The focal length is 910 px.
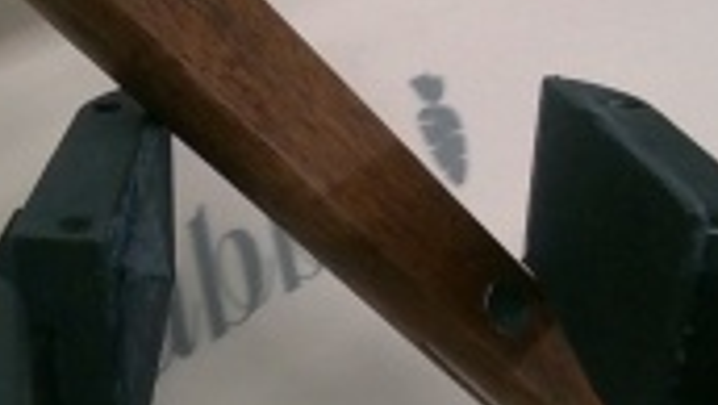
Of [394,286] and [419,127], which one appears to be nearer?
[394,286]

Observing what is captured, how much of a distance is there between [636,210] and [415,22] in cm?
8.4

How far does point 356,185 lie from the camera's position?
0.090 metres

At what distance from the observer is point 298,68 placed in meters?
0.088

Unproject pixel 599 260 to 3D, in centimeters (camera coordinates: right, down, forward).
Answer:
(2.3, 0.6, 9.3)

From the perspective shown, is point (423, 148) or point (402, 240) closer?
point (402, 240)

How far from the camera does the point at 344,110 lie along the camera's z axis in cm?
9.1

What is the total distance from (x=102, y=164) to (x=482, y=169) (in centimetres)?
8.9

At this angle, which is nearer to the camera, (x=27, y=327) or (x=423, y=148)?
(x=27, y=327)

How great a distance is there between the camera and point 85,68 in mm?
131

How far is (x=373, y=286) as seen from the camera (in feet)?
0.304

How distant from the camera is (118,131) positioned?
0.085 metres

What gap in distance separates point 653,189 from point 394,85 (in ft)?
0.254

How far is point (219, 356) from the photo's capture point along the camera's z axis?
12.5 cm

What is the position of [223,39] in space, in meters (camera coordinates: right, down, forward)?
(-0.013, -0.015, 0.083)

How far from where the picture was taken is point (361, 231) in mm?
90

